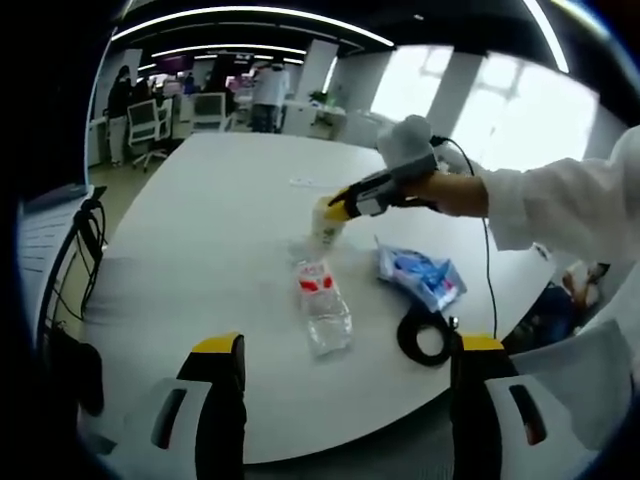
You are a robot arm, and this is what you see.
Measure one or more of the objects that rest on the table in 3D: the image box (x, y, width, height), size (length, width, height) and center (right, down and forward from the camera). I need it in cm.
1. clear plastic bottle: [296, 260, 57, 96], [11.5, 5.2, 5.7], [-0.2, 8.9, 27.2] cm

